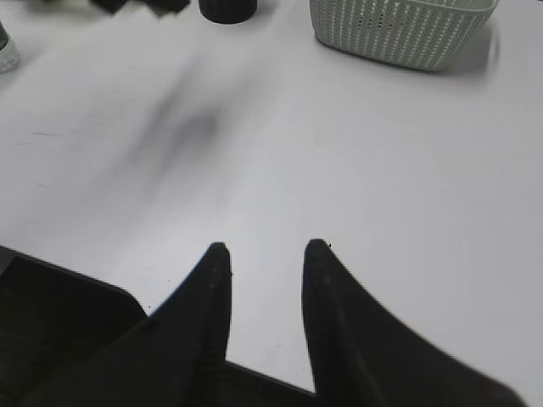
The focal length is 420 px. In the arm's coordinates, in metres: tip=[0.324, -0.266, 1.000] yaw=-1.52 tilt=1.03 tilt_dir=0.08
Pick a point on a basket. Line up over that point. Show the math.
Basket: pixel (399, 30)
Going straight down, the gripper lands at: (278, 393)
Gap right in the picture ~ 0.134 m
Gap up in the picture ~ 0.332 m
Picture right, in the arm's axes = (cos(yaw), sin(yaw)) = (cos(-1.52), sin(-1.52)) = (0.051, -0.999)
Picture up, in the arm's axes = (-sin(yaw), cos(yaw)) = (0.999, 0.051)
Move = gap right * picture right + gap up * picture up = 0.134 * (0.051, -0.999) + 0.332 * (0.999, 0.051) = (0.339, -0.117) m
Goal = tip + move = (0.324, -0.266) + (0.339, -0.117) = (0.663, -0.383) m
Distance to move = sqrt(0.339**2 + (-0.117)**2) = 0.359 m
Lined up to begin with (within 0.02 m)? 0.359 >= 0.02, so no
